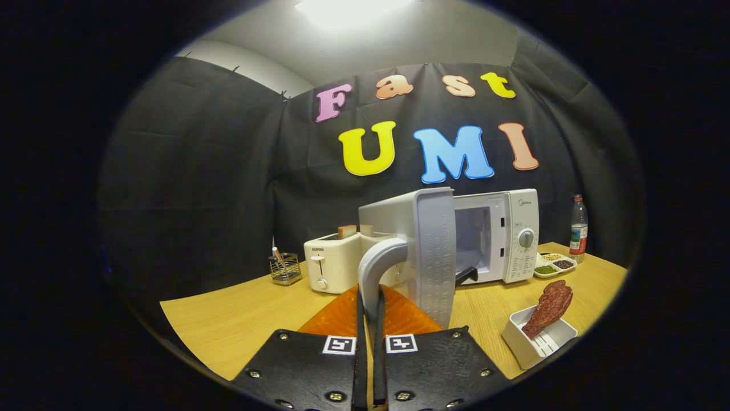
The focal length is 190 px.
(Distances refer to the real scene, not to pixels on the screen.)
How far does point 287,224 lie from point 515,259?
101.0 cm

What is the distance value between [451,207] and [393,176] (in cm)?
72.5

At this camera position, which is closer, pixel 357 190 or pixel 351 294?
pixel 351 294

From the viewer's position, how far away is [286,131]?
101.5cm

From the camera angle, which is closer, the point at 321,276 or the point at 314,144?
the point at 321,276

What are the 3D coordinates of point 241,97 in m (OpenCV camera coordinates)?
(-0.839, -0.855, 0.750)

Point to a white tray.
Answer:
(527, 342)

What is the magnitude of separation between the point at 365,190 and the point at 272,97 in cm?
114.2

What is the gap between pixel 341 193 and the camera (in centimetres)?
89.3

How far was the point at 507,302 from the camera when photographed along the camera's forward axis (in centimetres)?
23.8

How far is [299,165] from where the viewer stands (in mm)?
964

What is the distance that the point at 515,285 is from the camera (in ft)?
0.936

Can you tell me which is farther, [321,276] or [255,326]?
[321,276]

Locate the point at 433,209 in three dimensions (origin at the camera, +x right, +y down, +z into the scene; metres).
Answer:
(0.042, -0.002, 0.119)

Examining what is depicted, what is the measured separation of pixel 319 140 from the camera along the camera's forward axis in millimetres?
956

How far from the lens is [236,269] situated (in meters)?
0.708

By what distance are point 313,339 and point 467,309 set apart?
1.047 ft

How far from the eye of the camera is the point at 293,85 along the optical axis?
1651 mm

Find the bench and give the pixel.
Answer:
(228, 319)
